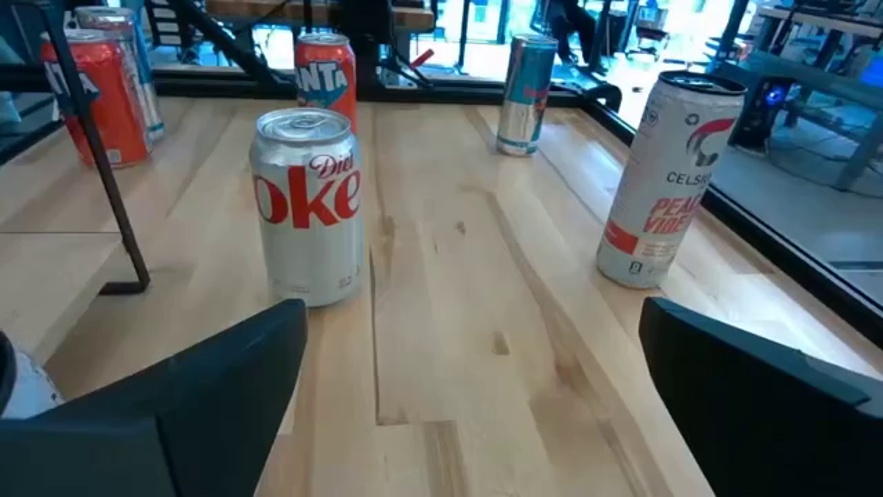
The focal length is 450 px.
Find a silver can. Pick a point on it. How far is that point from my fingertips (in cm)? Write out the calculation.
Where the fingertips would meet: pixel (480, 325), depth ~ 10.9 cm
Silver can: pixel (531, 55), depth ~ 50.7 cm
Forward = object depth - fingertip depth = 50.7 - 10.9 = 39.8 cm
Right of the fingertips ~ 9.7 cm
Down from the fingertips ~ -23.6 cm
Straight-line distance = sqrt(forward**2 + right**2 + down**2) = sqrt(39.8**2 + 9.7**2 + (-23.6)**2) = 47.3 cm
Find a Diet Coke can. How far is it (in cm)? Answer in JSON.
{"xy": [305, 153], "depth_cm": 25.2}
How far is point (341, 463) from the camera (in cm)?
22.7
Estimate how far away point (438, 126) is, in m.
0.648
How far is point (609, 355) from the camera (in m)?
0.301
